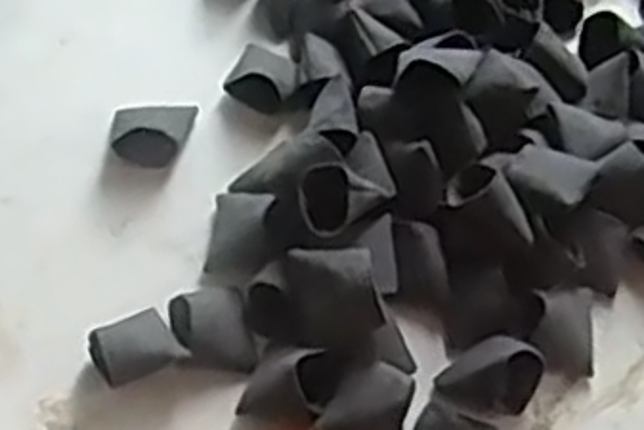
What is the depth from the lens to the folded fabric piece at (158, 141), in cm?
58.8
